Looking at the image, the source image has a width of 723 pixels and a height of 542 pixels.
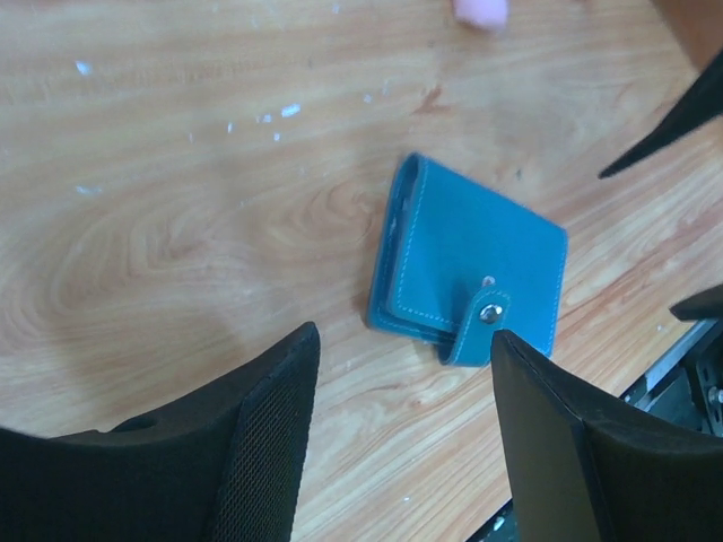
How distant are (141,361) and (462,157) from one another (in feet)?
0.558

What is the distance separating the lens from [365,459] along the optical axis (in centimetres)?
20.5

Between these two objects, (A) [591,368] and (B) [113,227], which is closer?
(B) [113,227]

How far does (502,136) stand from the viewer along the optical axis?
260 mm

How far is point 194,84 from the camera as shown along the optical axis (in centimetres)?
18.3

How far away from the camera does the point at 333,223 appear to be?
0.677 feet

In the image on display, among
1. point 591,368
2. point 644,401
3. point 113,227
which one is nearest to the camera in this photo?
point 113,227

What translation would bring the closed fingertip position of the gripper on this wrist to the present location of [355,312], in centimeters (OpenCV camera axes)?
(-1.6, -0.3, 6.0)

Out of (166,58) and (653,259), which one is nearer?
(166,58)

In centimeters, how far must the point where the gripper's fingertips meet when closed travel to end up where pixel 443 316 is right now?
6.2

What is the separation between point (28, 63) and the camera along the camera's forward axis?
0.523 ft

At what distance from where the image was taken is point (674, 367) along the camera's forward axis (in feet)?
1.105

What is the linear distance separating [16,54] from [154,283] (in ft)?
0.260

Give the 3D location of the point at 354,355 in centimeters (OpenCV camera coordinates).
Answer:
(-0.3, 3.5, 20.7)

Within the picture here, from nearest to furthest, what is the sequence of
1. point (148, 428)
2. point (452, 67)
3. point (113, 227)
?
point (148, 428), point (113, 227), point (452, 67)

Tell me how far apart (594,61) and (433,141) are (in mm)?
159

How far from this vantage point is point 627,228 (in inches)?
12.37

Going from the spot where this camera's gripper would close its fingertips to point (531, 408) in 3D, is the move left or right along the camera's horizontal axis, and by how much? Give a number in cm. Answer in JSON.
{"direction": "right", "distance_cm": 2.2}

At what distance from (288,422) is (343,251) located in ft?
0.345

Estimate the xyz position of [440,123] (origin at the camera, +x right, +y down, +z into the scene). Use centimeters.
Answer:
(3.9, -7.3, 23.9)

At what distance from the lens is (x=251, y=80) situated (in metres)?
0.194

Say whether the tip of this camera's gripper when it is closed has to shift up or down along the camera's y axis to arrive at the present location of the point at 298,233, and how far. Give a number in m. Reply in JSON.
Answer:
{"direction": "up", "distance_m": 0.035}

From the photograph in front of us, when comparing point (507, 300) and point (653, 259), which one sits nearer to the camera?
point (507, 300)

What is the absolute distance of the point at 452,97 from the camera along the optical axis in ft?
0.801

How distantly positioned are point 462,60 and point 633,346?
0.700 ft

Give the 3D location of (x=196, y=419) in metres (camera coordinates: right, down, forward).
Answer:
(-0.027, 0.024, 0.082)

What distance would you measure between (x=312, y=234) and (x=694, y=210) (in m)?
0.330
